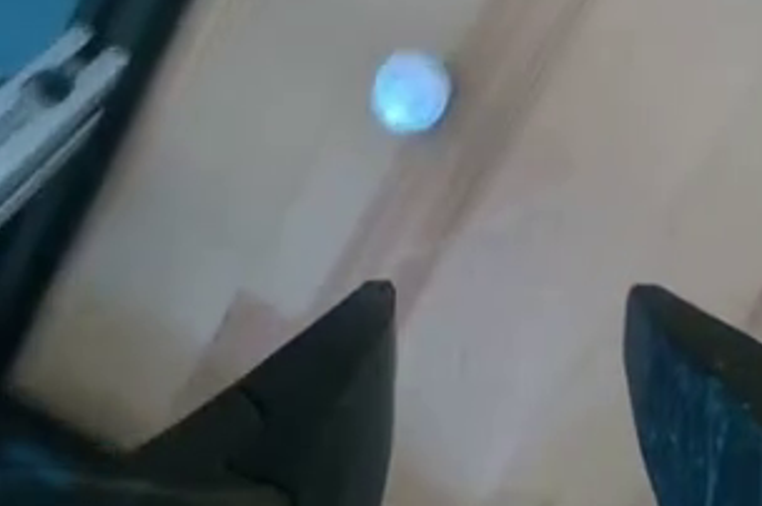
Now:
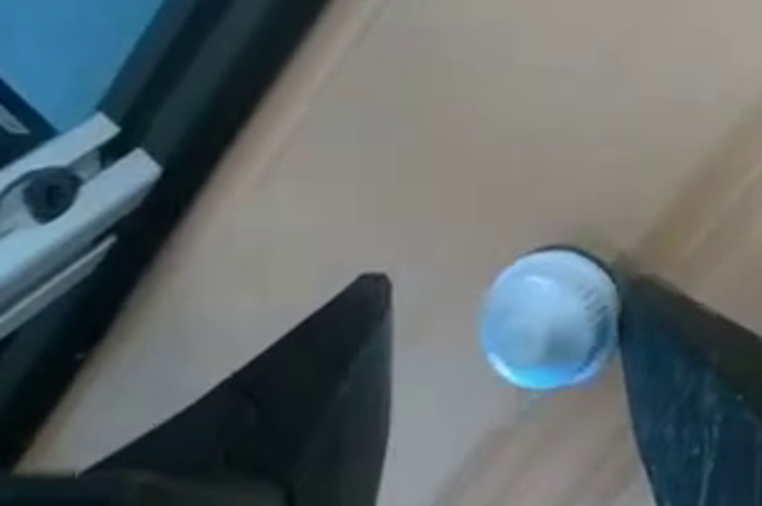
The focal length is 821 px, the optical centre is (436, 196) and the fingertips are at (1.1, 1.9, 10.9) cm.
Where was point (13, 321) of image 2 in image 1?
[30, 190]
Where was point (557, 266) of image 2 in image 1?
[408, 64]
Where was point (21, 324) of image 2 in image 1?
[40, 189]
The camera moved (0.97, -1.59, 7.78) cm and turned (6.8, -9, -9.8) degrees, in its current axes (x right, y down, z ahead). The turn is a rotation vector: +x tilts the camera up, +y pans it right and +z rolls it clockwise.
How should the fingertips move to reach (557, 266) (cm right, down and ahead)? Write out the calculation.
Match in image 1: (408, 64)
Lens distortion: small
Without the rotation = (408, 64) rotated by (-6.8, 9, 9.8) degrees = (551, 170)
Disparity in y = 170 − 266 = -96 px
Pixels from centre = 170 − 196 = -26 px
Depth = (focal length × move down − pixels from centre × move ahead) ÷ disparity = (821 × (-1.59) − (-26) × 7.78) ÷ (-96) = (-1305.39 − (-202.28)) ÷ (-96) = -1103.11 ÷ (-96) = 11.5 cm
Right of the camera = (x − centre x) × depth ÷ focal length = (557 − 436) × 11.5 ÷ 821 = 1.7 cm
Down from the camera = (y − centre y) × depth ÷ focal length = (266 − 196) × 11.5 ÷ 821 = 1.0 cm
From the fingertips = (right, down, depth) − fingertips = (1.7, 1.0, 11.5) − (1.1, 1.9, 10.9) = (0.6, -0.9, 0.6) cm
Would closing now pinch that exact spot? maybe
